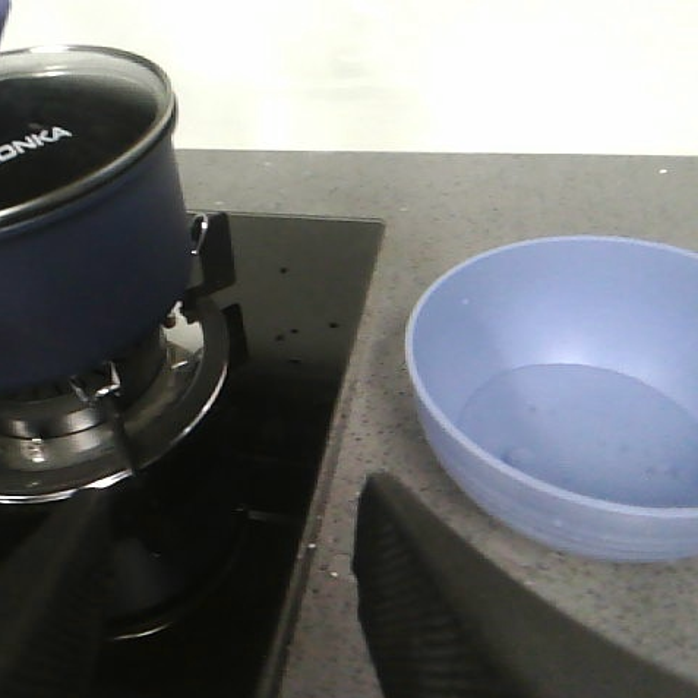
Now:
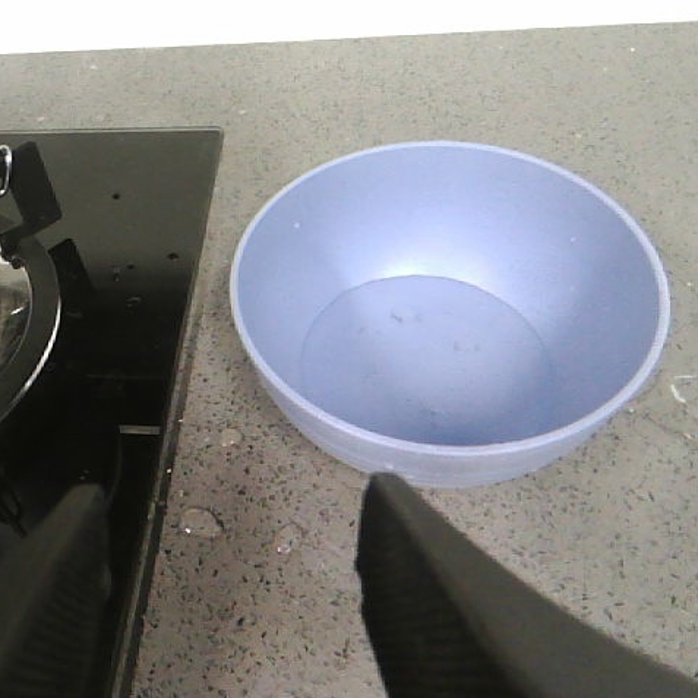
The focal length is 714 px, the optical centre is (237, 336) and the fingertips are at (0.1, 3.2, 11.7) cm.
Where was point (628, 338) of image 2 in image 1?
out of view
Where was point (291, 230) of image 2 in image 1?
[461, 305]
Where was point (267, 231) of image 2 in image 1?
[439, 301]
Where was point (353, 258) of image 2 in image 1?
[517, 340]
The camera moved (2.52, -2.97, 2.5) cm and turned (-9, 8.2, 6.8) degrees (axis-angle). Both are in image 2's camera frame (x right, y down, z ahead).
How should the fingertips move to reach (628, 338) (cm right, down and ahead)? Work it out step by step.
Same point in image 1: out of view, so can't triangulate
Depth by eye ~ 24.2 cm
Right of the camera ~ 13.1 cm
Down from the camera ~ 0.1 cm
Offset = (right, down, depth) - fingertips = (13.1, 0.1, 24.2) - (0.1, 3.2, 11.7) = (13.0, -3.1, 12.5) cm
Between the fingers? no
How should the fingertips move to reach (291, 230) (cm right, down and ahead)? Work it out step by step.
Same point in image 1: (461, 305)
Lens distortion: small
With the camera's turn undone = (461, 305) rotated by (9, -8.2, -6.8) degrees = (345, 174)
Shift in y = 174 - 230 = -56 px
Pixels from centre = 174 - 336 = -162 px
Depth = (focal length * move down - pixels from centre * move ahead) / shift = (714 * (-2.97) - (-162) * 2.5) / (-56) = (-2120.58 - (-405)) / (-56) = -1715.58 / (-56) = 30.6 cm
Right of the camera = (x - centre x) * depth / focal length = (291 - 237) * 30.6 / 714 = 2.3 cm
Down from the camera = (y - centre y) * depth / focal length = (230 - 336) * 30.6 / 714 = -4.5 cm
Offset = (right, down, depth) - fingertips = (2.3, -4.5, 30.6) - (0.1, 3.2, 11.7) = (2.2, -7.7, 18.9) cm
Between the fingers? no
